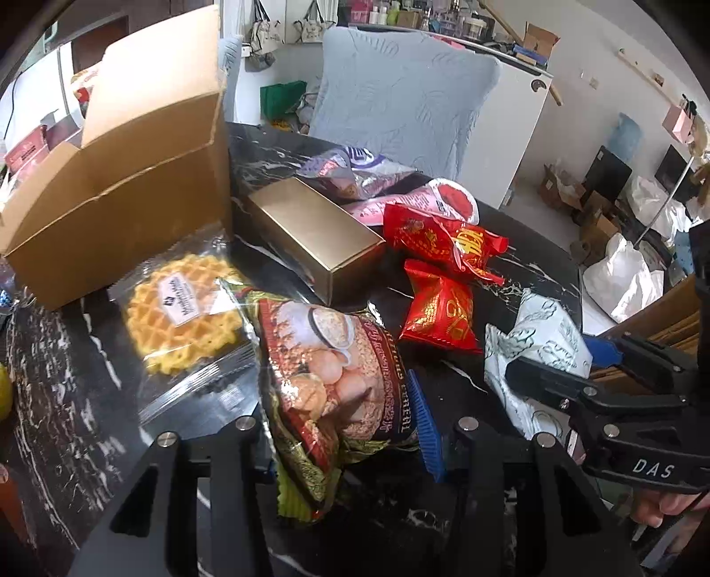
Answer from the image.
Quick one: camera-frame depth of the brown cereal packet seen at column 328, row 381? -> 7.4 cm.
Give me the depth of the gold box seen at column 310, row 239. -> 15.7 cm.
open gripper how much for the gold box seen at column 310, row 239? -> 4.8 cm.
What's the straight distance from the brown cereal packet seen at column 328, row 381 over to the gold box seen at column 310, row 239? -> 10.3 cm.
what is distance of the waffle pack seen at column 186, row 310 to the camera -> 13.1 cm.
